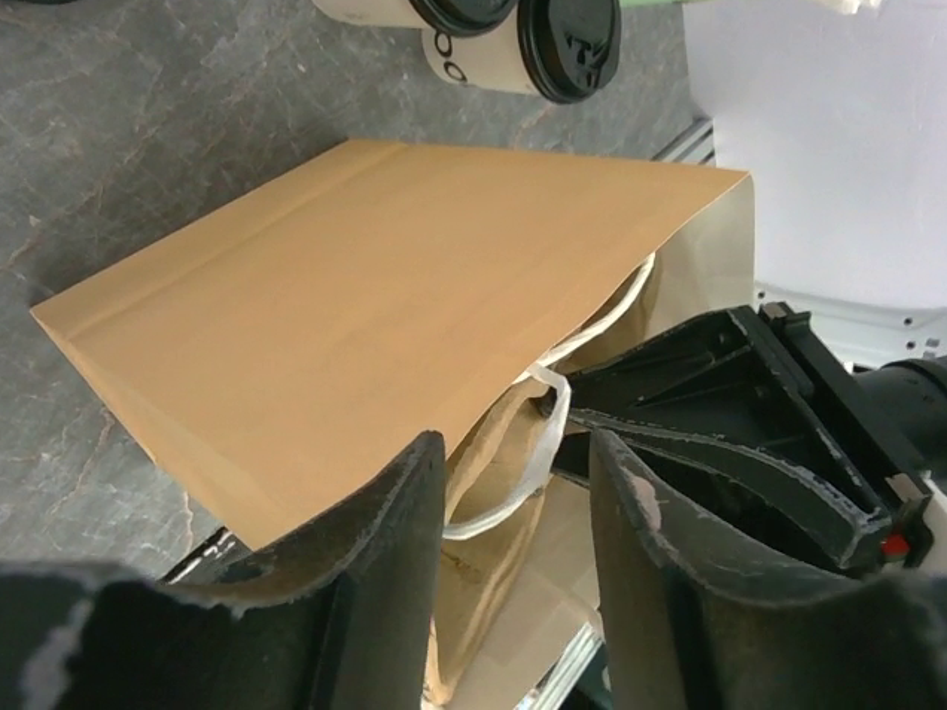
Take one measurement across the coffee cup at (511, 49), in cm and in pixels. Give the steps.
Physical span ≈ 13.3 cm
Opposite edges: (425, 49), (618, 49)
Span in the image = 618 - 425 = 193 px
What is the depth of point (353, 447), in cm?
17.9
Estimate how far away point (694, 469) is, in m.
0.22
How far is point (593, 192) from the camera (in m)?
0.28
